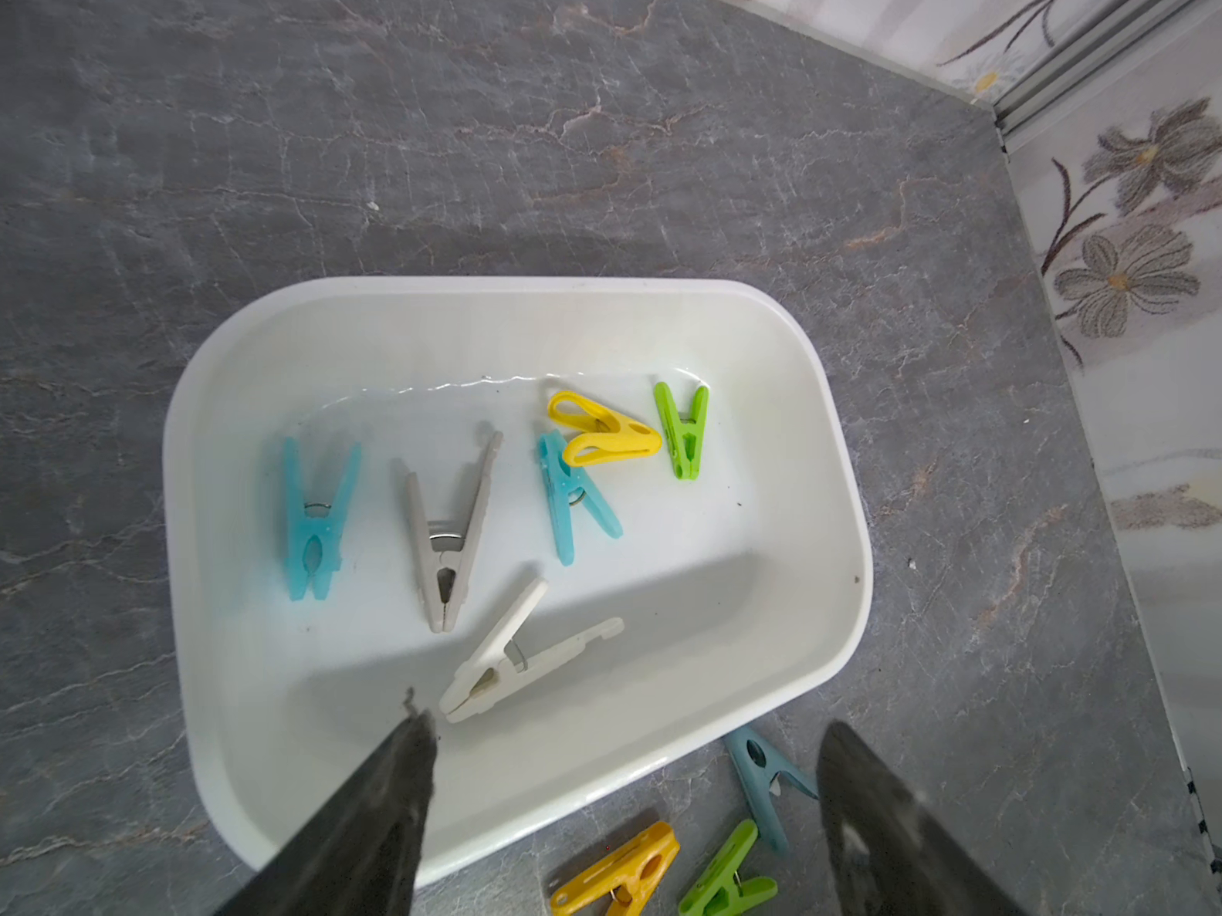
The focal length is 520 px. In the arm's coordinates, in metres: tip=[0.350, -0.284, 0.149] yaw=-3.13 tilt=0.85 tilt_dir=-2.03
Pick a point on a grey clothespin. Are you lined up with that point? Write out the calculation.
Grey clothespin: at (446, 547)
Going straight down, the gripper lands at: (475, 668)
Offset right in the picture ≈ -0.015 m
Offset up in the picture ≈ 0.043 m
Picture right, in the arm's axes = (cos(yaw), sin(yaw)) = (cos(-3.13), sin(-3.13)) = (-1.000, -0.012)
Picture up, in the arm's axes = (-sin(yaw), cos(yaw)) = (0.012, -1.000)
Move = offset right · picture right + offset up · picture up = -0.015 · (-1.000, -0.012) + 0.043 · (0.012, -1.000) = (0.016, -0.043) m
New position = tip + move = (0.350, -0.284) + (0.016, -0.043) = (0.366, -0.327) m
Distance to move = √(0.016² + (-0.043)²) = 0.046 m
Lined up (within 0.02 m)? 0.046 ≥ 0.02, so no
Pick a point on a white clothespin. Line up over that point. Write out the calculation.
White clothespin: at (487, 679)
Going straight down, the gripper lands at: (475, 668)
Offset right in the picture ≈ 0.006 m
Offset up in the picture ≈ -0.004 m
Picture right, in the arm's axes = (cos(yaw), sin(yaw)) = (cos(-3.13), sin(-3.13)) = (-1.000, -0.012)
Picture up, in the arm's axes = (-sin(yaw), cos(yaw)) = (0.012, -1.000)
Move = offset right · picture right + offset up · picture up = 0.006 · (-1.000, -0.012) + (-0.004) · (0.012, -1.000) = (-0.006, 0.004) m
New position = tip + move = (0.350, -0.284) + (-0.006, 0.004) = (0.344, -0.280) m
Distance to move = √((-0.006)² + 0.004²) = 0.007 m
Lined up before the move (within 0.02 m)? 0.007 < 0.02, so yes
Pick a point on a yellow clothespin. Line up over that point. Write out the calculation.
Yellow clothespin: at (616, 438)
Going straight down, the gripper lands at: (475, 668)
Offset right in the picture ≈ 0.053 m
Offset up in the picture ≈ 0.090 m
Picture right, in the arm's axes = (cos(yaw), sin(yaw)) = (cos(-3.13), sin(-3.13)) = (-1.000, -0.012)
Picture up, in the arm's axes = (-sin(yaw), cos(yaw)) = (0.012, -1.000)
Move = offset right · picture right + offset up · picture up = 0.053 · (-1.000, -0.012) + 0.090 · (0.012, -1.000) = (-0.052, -0.091) m
New position = tip + move = (0.350, -0.284) + (-0.052, -0.091) = (0.298, -0.375) m
Distance to move = √((-0.052)² + (-0.091)²) = 0.105 m
Lined up before the move (within 0.02 m)? 0.105 ≥ 0.02, so no
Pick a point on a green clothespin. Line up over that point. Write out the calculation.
Green clothespin: at (682, 431)
Going straight down, the gripper lands at: (475, 668)
Offset right in the picture ≈ 0.096 m
Offset up in the picture ≈ 0.102 m
Picture right, in the arm's axes = (cos(yaw), sin(yaw)) = (cos(-3.13), sin(-3.13)) = (-1.000, -0.012)
Picture up, in the arm's axes = (-sin(yaw), cos(yaw)) = (0.012, -1.000)
Move = offset right · picture right + offset up · picture up = 0.096 · (-1.000, -0.012) + 0.102 · (0.012, -1.000) = (-0.095, -0.103) m
New position = tip + move = (0.350, -0.284) + (-0.095, -0.103) = (0.255, -0.387) m
Distance to move = √((-0.095)² + (-0.103)²) = 0.140 m
Lined up before the move (within 0.02 m)? 0.140 ≥ 0.02, so no
